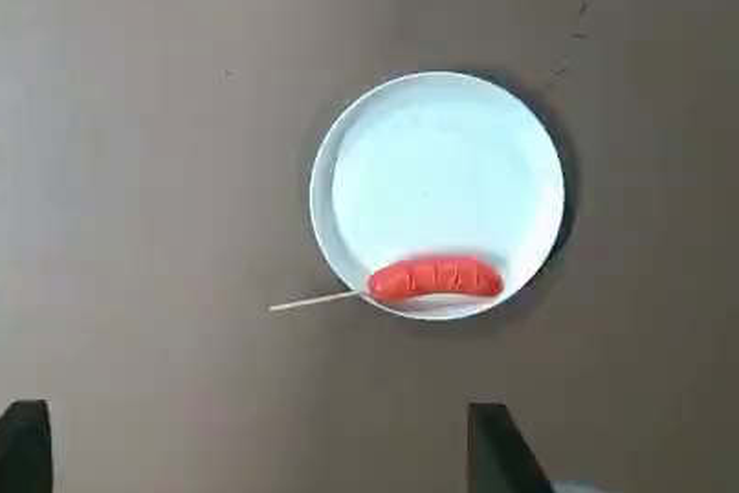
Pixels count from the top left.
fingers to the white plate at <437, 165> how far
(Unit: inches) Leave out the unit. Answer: 15.4
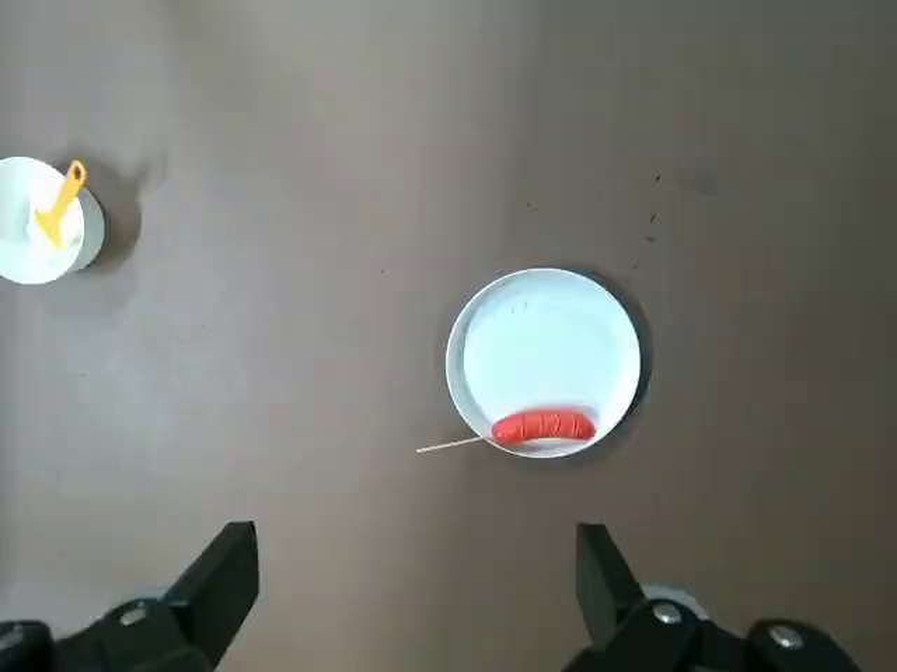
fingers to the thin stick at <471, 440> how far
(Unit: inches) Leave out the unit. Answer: 15.6
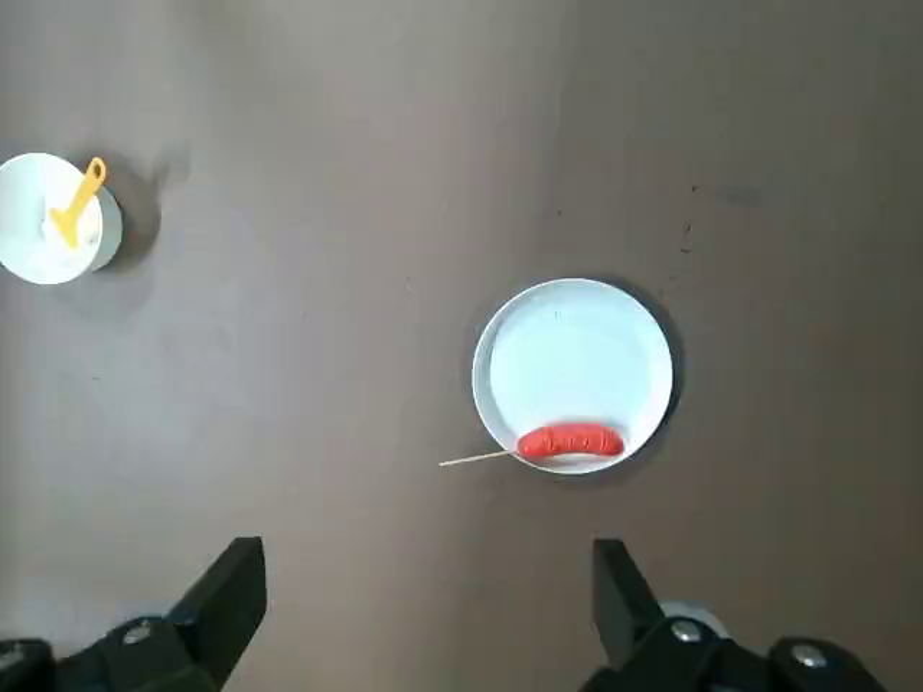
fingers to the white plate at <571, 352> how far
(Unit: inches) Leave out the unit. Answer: 15.5
